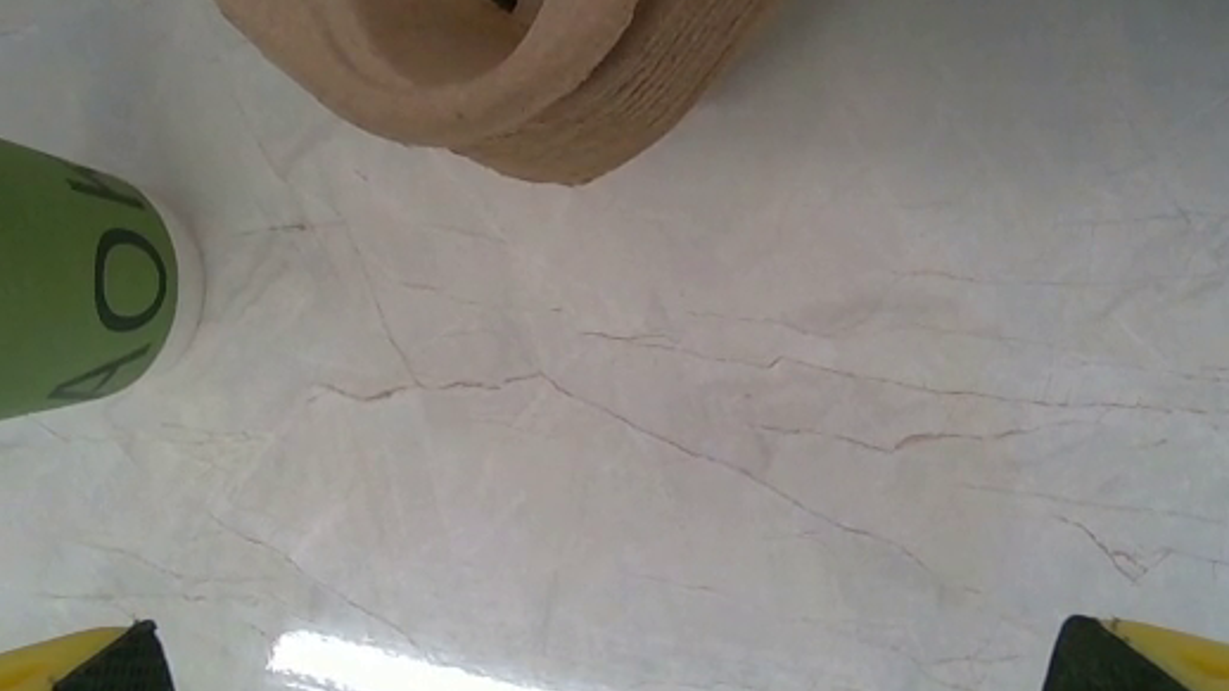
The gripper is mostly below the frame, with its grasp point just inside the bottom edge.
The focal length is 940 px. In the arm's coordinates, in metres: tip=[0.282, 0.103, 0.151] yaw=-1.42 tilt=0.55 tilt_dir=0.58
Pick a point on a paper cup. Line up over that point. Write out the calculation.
Paper cup: at (15, 281)
Where the gripper would land: (747, 485)
Error right in the picture ≈ -0.150 m
Error up in the picture ≈ 0.049 m
Picture right, in the arm's axes = (cos(yaw), sin(yaw)) = (cos(-1.42), sin(-1.42)) = (0.150, -0.989)
Picture up, in the arm's axes = (-sin(yaw), cos(yaw)) = (0.989, 0.150)
Move = error right × picture right + error up × picture up = -0.150 × (0.150, -0.989) + 0.049 × (0.989, 0.150) = (0.026, 0.156) m
New position = tip + move = (0.282, 0.103) + (0.026, 0.156) = (0.308, 0.259) m
Length of the move = √(0.026² + 0.156²) = 0.158 m
Lined up already (within 0.02 m)? 0.158 ≥ 0.02, so no
